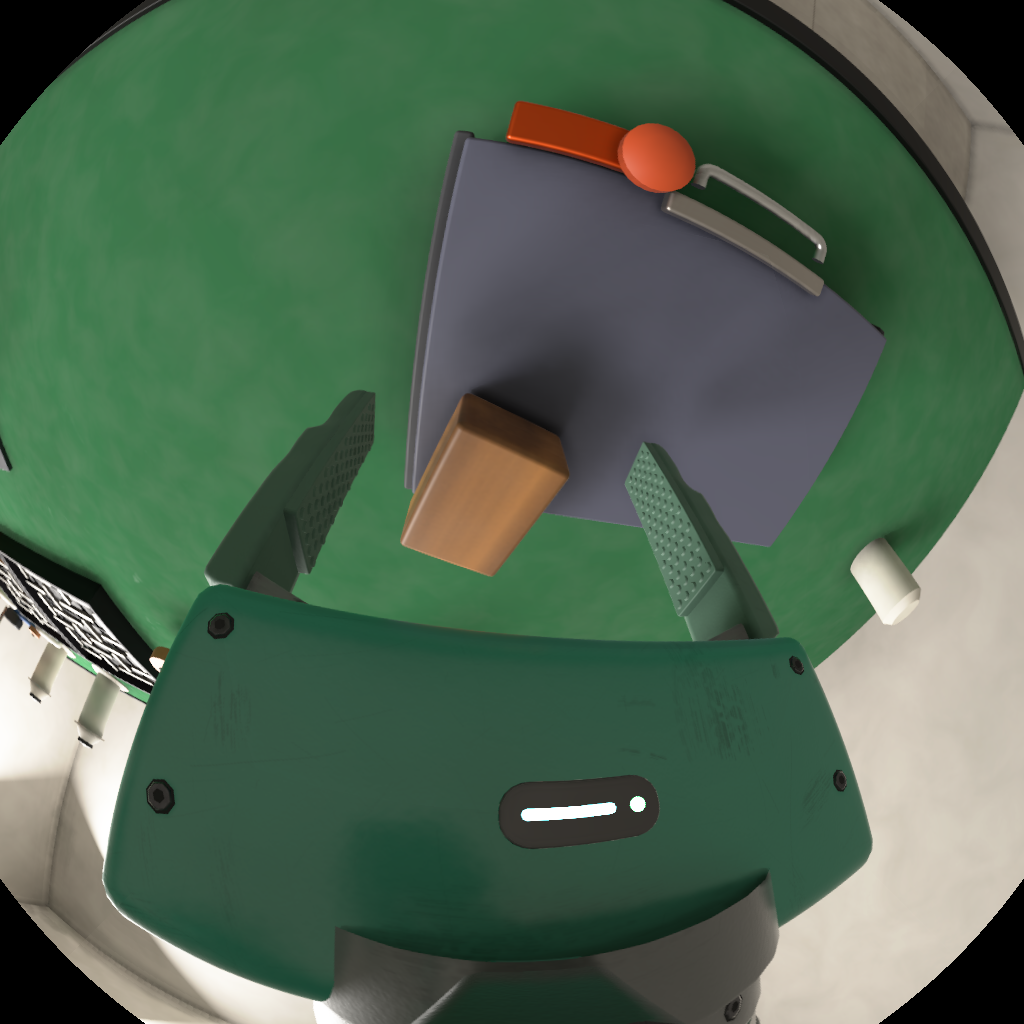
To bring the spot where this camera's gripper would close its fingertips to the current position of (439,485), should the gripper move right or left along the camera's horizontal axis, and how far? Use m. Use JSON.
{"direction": "left", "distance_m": 0.028}

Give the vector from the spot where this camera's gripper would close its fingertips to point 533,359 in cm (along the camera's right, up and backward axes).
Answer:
(1.0, 3.6, -0.8)

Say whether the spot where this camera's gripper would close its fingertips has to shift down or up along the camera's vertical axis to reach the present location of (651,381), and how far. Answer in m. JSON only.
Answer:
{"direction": "up", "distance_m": 0.031}

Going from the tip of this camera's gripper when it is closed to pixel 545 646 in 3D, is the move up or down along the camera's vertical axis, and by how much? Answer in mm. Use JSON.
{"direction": "down", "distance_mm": 46}

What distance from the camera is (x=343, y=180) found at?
0.13 meters

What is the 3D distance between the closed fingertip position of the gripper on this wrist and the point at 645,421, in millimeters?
72

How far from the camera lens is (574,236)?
118mm

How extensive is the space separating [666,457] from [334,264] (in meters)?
0.20

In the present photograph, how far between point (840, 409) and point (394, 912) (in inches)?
10.66

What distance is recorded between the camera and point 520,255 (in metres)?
0.12

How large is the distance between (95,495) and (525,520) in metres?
0.49

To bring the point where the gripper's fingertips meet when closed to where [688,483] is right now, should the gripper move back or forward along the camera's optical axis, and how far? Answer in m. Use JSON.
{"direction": "forward", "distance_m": 0.051}

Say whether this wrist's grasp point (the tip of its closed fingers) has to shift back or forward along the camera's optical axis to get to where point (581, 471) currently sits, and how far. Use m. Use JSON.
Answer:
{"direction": "forward", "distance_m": 0.045}

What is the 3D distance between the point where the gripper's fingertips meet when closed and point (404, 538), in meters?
0.07

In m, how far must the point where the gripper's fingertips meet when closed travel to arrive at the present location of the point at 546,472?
0.02

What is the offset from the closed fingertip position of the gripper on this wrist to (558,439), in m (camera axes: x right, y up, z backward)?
(0.022, 0.005, -0.026)

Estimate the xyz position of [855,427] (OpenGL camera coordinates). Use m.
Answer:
(0.301, 0.074, -0.231)

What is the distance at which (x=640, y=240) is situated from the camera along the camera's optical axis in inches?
4.64

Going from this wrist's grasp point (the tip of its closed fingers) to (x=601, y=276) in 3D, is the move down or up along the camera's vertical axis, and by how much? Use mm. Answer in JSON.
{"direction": "up", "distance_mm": 66}

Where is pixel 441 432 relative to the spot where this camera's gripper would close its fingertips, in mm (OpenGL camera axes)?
(-32, 9, -28)
